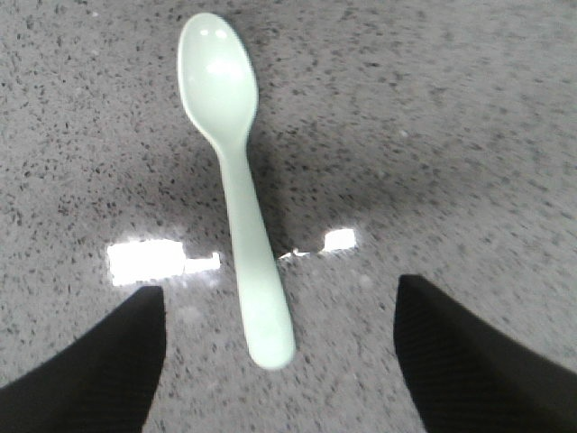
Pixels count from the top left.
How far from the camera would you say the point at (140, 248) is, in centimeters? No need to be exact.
Roughly 20 cm
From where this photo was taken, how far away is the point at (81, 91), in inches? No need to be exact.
Roughly 8 in
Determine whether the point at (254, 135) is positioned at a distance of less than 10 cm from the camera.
No
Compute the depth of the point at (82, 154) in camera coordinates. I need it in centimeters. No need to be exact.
Roughly 20 cm
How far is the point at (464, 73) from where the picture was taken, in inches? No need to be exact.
Roughly 8 in
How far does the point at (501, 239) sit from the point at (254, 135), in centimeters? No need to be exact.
Roughly 13 cm
